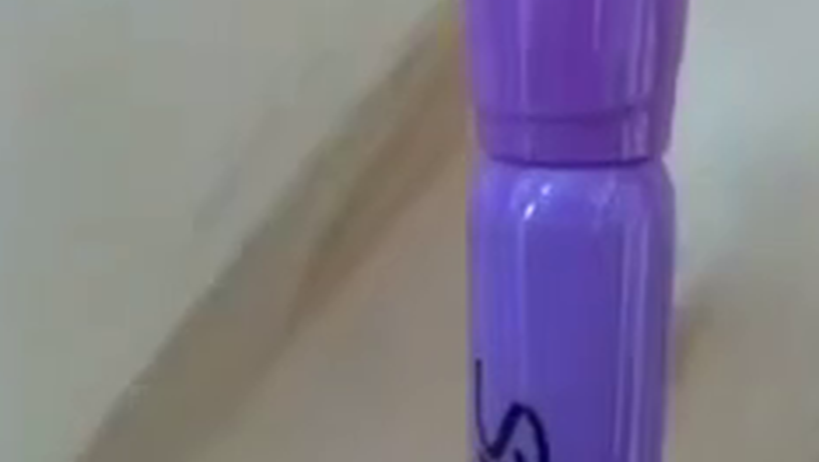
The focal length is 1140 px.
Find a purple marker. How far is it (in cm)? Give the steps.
Position in the image: (568, 239)
Edge pixels: (474, 362), (666, 362)
Span in the image = 666 − 474 = 192 px
Physical span ≈ 1.5 cm
Depth = focal length × physical span ÷ span in the image = 1140 × 1.5 ÷ 192 = 8.9 cm
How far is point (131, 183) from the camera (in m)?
0.128
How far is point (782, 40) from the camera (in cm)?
13.0
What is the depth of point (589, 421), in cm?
8.5
